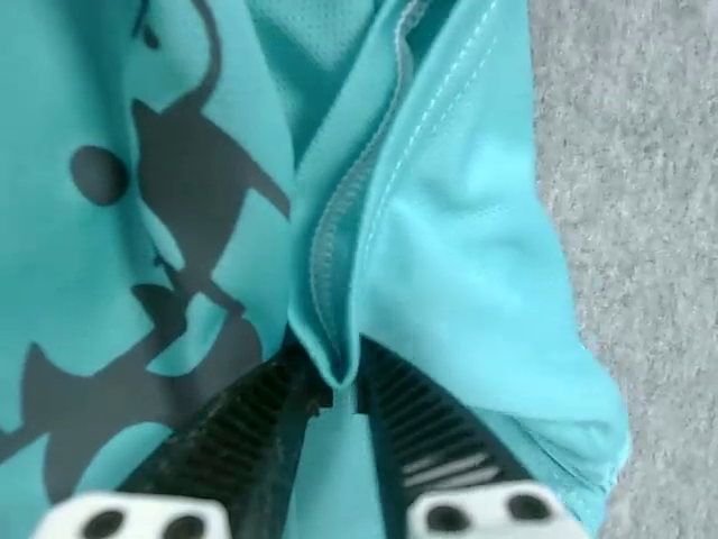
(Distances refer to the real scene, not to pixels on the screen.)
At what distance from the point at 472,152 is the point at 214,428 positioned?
0.313ft

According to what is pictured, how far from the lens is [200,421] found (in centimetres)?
9.6

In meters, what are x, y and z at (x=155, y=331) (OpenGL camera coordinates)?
(-0.049, -0.017, -0.127)

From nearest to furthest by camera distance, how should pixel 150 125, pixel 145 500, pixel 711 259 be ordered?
1. pixel 145 500
2. pixel 150 125
3. pixel 711 259

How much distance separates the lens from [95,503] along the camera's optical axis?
7.5 cm

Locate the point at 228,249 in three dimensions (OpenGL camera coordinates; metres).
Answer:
(-0.029, 0.003, -0.120)

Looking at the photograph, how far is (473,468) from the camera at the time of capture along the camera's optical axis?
8.5cm

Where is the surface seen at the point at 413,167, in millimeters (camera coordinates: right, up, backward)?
(16, 24, -132)

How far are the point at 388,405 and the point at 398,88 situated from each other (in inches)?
2.87

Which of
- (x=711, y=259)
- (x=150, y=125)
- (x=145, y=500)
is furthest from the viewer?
(x=711, y=259)

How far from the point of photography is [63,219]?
4.56 inches

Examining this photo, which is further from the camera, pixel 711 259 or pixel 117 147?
pixel 711 259

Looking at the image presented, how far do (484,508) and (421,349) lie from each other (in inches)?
2.83

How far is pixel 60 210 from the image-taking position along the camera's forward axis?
4.52 inches

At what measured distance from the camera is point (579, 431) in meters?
0.16

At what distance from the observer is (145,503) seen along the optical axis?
0.08 metres

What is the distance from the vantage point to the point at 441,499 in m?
0.08

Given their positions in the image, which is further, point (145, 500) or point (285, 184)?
point (285, 184)

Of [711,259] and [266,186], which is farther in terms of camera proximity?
[711,259]

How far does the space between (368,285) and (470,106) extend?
55mm

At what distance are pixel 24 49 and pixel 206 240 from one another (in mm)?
53

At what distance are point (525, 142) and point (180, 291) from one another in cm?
10.3

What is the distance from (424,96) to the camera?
0.12 meters
